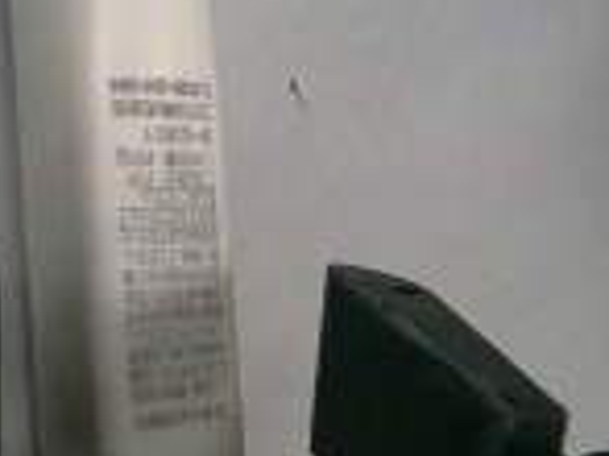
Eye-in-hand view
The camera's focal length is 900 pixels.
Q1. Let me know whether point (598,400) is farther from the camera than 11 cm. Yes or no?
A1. Yes

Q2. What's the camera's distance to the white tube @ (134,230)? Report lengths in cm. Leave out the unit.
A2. 10.6

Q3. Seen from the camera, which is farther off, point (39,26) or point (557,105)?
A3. point (557,105)

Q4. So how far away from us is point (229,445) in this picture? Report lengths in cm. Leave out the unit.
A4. 10.1

